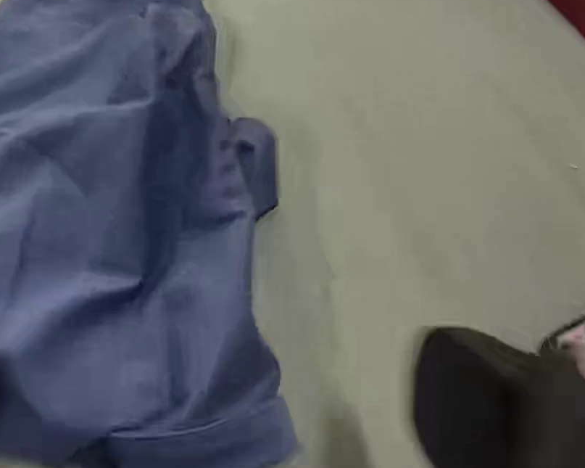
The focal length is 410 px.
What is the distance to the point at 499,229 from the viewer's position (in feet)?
0.628

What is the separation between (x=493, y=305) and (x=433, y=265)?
0.107 feet

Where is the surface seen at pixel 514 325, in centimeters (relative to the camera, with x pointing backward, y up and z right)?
(-16.4, -4.3, 9.6)

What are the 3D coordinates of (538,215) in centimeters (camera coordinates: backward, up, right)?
(-19.9, 0.3, 13.2)

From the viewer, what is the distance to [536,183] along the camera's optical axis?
21.2cm

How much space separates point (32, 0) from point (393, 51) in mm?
266

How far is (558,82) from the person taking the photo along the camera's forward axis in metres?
0.277

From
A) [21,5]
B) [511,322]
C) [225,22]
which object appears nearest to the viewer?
[511,322]

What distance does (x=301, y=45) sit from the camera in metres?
0.266

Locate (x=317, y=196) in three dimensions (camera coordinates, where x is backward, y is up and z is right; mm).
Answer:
(-191, 17, 12)

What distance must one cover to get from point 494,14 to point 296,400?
38.0 cm

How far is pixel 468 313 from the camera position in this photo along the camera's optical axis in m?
0.166

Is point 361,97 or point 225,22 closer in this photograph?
point 361,97

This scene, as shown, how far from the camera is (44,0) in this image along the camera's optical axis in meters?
0.215

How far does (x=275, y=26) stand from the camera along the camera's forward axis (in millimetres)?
279

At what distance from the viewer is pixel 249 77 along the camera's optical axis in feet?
0.784

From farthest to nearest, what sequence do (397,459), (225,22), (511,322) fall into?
(225,22)
(511,322)
(397,459)

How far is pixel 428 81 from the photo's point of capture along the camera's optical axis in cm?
25.5

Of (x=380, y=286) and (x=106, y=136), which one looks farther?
(x=380, y=286)

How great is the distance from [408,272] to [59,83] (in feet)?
0.617

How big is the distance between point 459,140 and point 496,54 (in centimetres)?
12.7

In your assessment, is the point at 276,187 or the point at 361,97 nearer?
the point at 276,187

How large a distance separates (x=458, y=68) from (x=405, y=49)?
0.137ft
